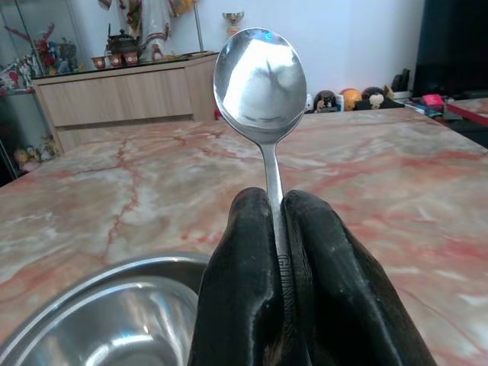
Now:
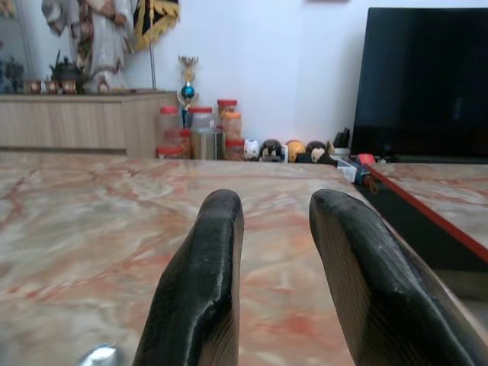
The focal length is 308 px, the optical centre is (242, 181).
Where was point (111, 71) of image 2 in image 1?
[162, 37]
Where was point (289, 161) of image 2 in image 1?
[346, 110]
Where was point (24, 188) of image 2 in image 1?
[128, 157]
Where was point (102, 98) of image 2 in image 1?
[164, 66]
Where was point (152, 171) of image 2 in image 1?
[233, 131]
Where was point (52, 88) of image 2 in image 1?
[116, 62]
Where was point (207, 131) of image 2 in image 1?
hidden
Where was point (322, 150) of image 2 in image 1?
[380, 96]
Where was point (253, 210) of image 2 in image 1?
[355, 156]
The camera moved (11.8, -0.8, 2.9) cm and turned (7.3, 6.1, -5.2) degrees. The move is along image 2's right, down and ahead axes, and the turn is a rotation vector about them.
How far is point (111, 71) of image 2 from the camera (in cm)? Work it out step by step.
In image 1: (162, 37)
Lens distortion: small
Without the rotation = (162, 37) rotated by (-7.3, -6.1, 5.2) degrees = (143, 71)
Shift in x = 143 - 111 = 32 px
Pixels from centre = 143 - 242 = -99 px
Depth = (focal length × move right - pixels from centre × move ahead) / shift = (308 × 11.8 - (-99) × 2.9) / 32 = (3634.4 - (-287.1)) / 32 = 3921.5 / 32 = 122.5 cm
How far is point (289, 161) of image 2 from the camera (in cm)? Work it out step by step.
In image 1: (346, 110)
Lens distortion: small
Without the rotation = (346, 110) rotated by (-7.3, -6.1, 5.2) degrees = (313, 160)
Shift in x = 313 - 289 = 24 px
Pixels from centre = 313 - 242 = 71 px
Depth = (focal length × move right - pixels from centre × move ahead) / shift = (308 × 11.8 - 71 × 2.9) / 24 = (3634.4 - 205.9) / 24 = 3428.5 / 24 = 142.9 cm
